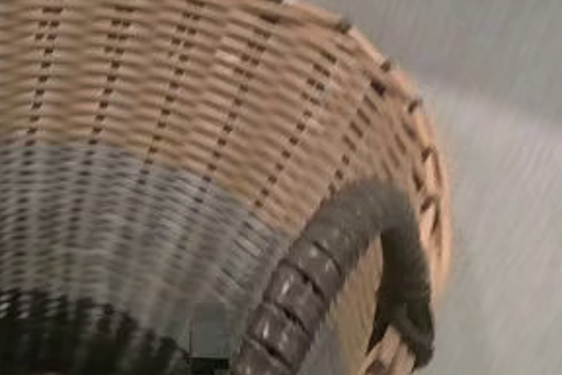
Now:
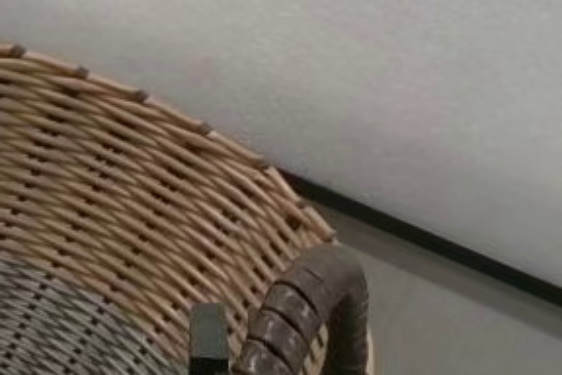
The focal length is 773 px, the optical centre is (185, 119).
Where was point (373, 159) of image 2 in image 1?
out of view
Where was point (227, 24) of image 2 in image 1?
out of view
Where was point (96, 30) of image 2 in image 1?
out of view
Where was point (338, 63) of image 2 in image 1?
out of view
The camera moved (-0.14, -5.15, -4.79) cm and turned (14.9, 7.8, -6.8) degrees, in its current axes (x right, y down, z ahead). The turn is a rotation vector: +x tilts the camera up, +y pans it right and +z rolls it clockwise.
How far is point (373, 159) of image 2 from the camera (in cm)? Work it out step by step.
In image 1: out of view, so can't triangulate
Estimated depth ≈ 49.7 cm
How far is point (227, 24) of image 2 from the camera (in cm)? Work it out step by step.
In image 1: out of view, so can't triangulate
Estimated depth ≈ 52.3 cm
